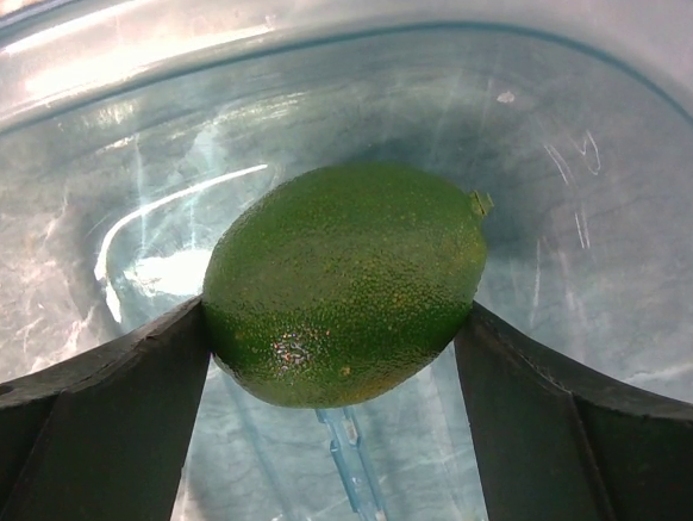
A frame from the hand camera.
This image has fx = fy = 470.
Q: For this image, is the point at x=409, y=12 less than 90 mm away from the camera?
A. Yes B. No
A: B
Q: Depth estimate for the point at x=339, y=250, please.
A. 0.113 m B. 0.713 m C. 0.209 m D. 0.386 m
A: A
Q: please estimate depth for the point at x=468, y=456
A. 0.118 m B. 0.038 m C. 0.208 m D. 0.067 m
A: C
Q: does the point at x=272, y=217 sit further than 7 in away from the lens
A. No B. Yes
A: A
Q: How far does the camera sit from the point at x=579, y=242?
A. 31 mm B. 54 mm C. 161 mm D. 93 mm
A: C
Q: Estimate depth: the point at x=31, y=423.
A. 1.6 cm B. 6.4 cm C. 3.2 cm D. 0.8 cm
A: B
